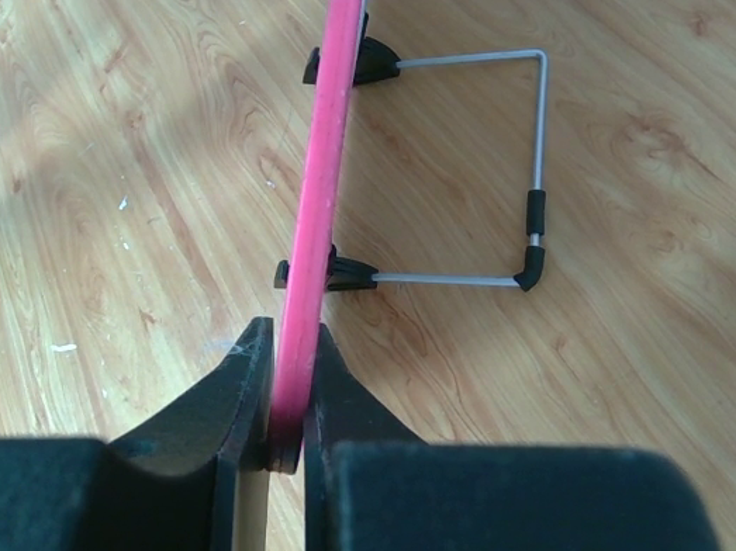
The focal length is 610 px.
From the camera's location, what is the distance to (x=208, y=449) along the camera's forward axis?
0.237 ft

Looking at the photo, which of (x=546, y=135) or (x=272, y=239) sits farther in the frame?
(x=272, y=239)

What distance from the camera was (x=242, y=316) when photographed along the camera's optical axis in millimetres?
438

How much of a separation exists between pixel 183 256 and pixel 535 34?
0.994 ft

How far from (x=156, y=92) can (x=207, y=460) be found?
0.542 metres

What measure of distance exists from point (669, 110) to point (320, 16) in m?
0.268

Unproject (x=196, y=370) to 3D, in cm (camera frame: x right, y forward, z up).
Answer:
(-12.9, 44.4, -7.1)

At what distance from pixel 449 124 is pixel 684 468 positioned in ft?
0.772

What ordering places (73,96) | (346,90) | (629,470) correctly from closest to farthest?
(629,470)
(346,90)
(73,96)

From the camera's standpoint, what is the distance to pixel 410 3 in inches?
17.19

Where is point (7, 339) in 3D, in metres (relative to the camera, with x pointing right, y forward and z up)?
(-0.346, 0.552, -0.062)

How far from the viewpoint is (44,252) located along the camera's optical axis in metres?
0.559

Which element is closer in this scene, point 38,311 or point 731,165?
point 731,165

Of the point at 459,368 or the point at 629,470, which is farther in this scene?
the point at 459,368

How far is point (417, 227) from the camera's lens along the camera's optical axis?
0.393m

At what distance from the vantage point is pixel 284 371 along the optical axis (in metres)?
0.101

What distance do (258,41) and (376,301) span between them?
25.8cm

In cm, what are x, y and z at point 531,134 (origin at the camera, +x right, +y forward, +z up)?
(9.8, 37.4, 8.6)

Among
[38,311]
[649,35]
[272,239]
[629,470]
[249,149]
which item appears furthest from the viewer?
[38,311]

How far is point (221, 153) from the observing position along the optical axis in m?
0.486

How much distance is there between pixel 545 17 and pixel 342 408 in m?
0.368

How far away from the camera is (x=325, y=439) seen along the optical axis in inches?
3.11

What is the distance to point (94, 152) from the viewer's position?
0.560 meters
